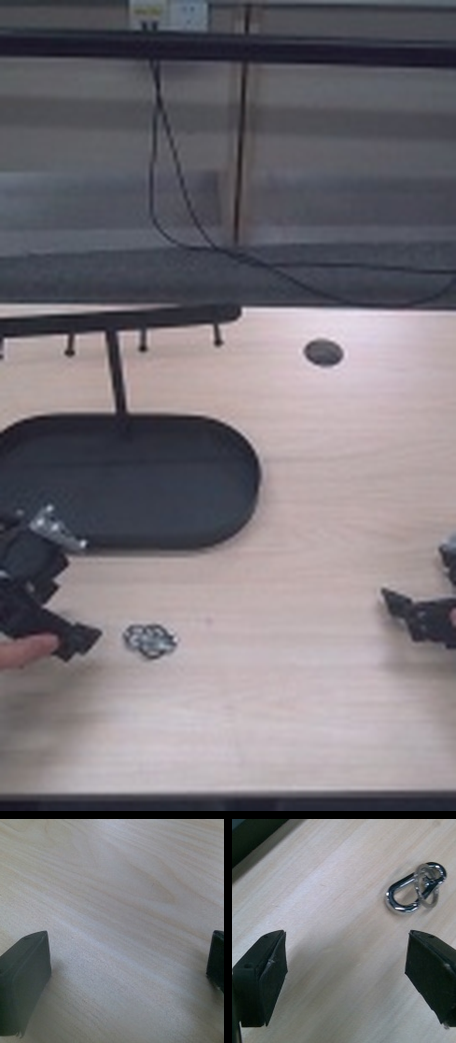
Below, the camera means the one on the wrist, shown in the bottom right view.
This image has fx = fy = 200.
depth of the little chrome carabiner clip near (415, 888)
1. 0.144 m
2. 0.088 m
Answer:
1. 0.144 m
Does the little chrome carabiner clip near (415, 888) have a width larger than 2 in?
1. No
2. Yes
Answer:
1. No
